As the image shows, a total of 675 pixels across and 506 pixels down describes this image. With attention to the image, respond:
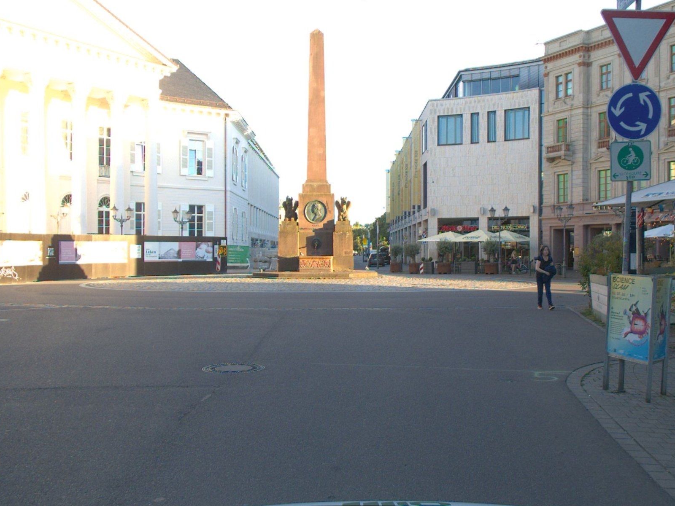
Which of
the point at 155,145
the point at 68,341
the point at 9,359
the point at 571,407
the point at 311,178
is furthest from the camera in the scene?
the point at 155,145

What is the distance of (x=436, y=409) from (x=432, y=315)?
9.48 metres

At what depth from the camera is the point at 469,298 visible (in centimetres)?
2070

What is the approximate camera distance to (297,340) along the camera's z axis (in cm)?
1125

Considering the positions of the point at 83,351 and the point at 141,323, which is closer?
the point at 83,351

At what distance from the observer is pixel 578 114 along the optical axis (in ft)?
166

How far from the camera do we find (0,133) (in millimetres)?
45728

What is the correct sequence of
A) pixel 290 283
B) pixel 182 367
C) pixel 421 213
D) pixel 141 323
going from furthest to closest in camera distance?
pixel 421 213 > pixel 290 283 > pixel 141 323 > pixel 182 367

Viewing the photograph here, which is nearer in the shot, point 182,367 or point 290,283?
point 182,367

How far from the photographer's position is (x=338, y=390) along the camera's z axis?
23.6 feet

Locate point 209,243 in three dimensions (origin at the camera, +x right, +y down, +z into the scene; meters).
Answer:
(-8.94, -0.60, 48.08)

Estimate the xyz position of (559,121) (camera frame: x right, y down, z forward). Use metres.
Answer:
(17.24, -9.79, 52.40)

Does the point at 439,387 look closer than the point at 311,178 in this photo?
Yes

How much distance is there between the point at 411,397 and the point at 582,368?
3124 millimetres

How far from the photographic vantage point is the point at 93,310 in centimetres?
1700

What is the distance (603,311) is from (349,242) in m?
18.5

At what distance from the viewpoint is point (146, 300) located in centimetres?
2012

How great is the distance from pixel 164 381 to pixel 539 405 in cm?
410

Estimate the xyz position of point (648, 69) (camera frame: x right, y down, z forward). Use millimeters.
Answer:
(3380, -1900, 7276)

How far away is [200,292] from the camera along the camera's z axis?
23281 millimetres

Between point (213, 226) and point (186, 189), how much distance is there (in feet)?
12.3

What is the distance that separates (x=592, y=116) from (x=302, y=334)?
144 ft

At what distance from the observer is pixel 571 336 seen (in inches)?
482
